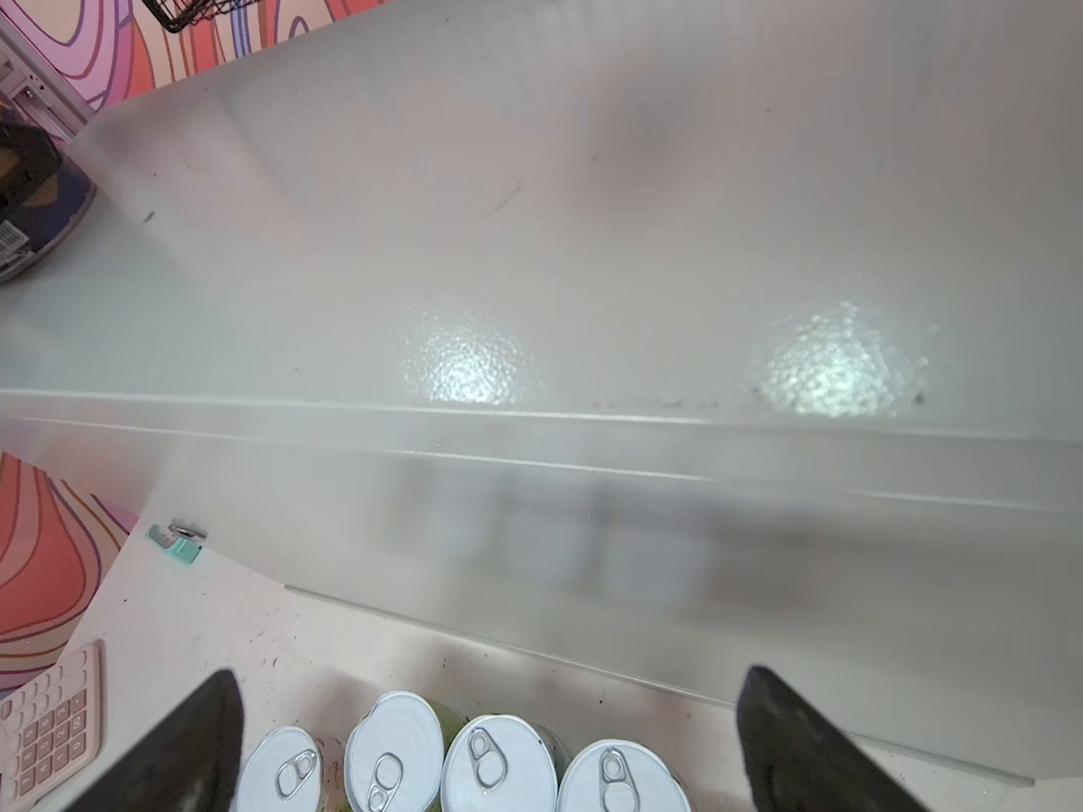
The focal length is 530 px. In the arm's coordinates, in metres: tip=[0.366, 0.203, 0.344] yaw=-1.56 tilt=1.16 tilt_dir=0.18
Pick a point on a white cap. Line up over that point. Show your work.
White cap: at (625, 806)
Going straight down, the gripper lands at: (655, 791)
Error right in the image ≈ -0.018 m
Error up in the image ≈ -0.006 m
Image right, in the arm's axes = (cos(yaw), sin(yaw)) = (cos(-1.56), sin(-1.56)) = (0.011, -1.000)
Image up, in the arm's axes = (-sin(yaw), cos(yaw)) = (1.000, 0.011)
Move = error right * image right + error up * image up = -0.018 * (0.011, -1.000) + (-0.006) * (1.000, 0.011) = (-0.006, 0.018) m
New position = tip + move = (0.366, 0.203) + (-0.006, 0.018) = (0.360, 0.221) m
Length of the move = sqrt((-0.006)^2 + 0.018^2) = 0.019 m
Lined up to begin with (within 0.02 m)? 0.019 < 0.02, so yes
